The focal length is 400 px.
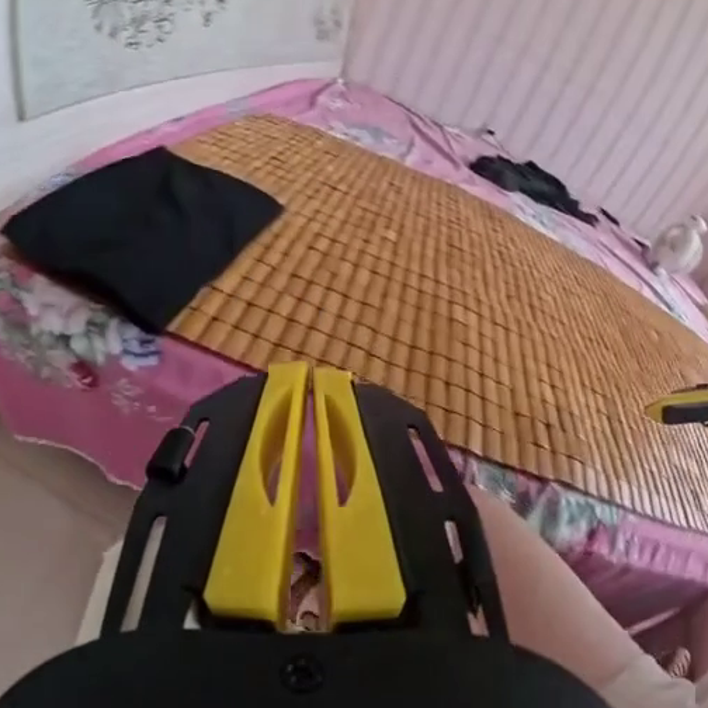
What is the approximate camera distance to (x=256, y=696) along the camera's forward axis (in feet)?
0.133

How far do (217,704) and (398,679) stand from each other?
2.6 centimetres

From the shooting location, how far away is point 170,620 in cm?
5.2

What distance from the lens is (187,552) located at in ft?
0.208

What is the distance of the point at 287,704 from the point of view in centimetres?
4.0

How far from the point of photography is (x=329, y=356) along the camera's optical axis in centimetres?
42.2

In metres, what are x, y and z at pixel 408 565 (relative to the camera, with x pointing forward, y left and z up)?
(0.066, -0.010, -0.039)

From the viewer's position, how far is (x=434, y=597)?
0.200 ft

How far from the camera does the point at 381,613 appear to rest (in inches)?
2.35

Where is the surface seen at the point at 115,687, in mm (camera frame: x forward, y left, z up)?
(37, 33, -48)

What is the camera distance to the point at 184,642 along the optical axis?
4.6cm

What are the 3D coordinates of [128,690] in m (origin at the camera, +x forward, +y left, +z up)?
(0.037, 0.031, -0.048)

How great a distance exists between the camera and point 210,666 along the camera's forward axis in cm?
4.3
